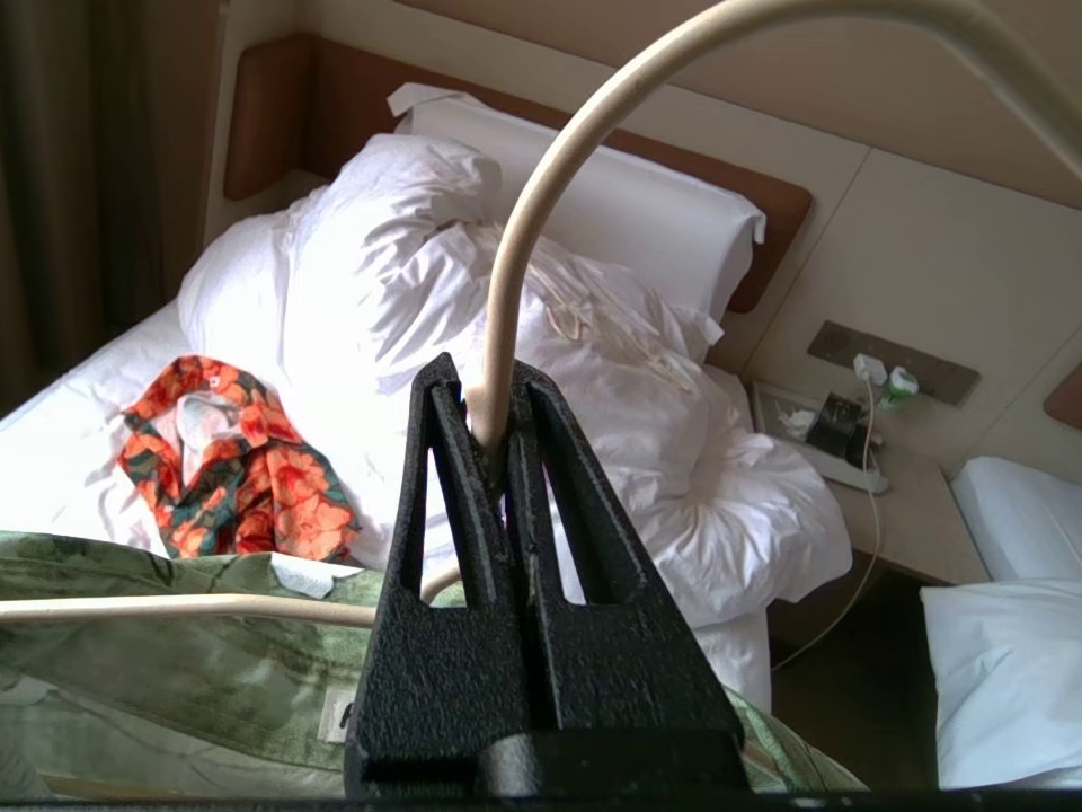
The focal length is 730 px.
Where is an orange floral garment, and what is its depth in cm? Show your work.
Position in the image: (262, 503)
Edge pixels: (160, 534), (295, 428)
Apparent span = √((295 - 160)² + (534 - 428)²) = 172 px
True span ≈ 23.1 cm
Distance from the camera = focal length × true span / apparent span = 730 × 23.1 / 172 = 98.0 cm
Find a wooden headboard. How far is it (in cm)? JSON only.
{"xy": [311, 88], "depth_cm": 157.5}
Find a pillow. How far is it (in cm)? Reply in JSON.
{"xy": [641, 215], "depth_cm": 133.2}
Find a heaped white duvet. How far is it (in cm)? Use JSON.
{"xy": [387, 240], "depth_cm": 99.2}
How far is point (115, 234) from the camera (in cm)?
202.2
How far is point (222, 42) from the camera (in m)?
1.372
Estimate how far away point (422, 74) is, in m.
1.478
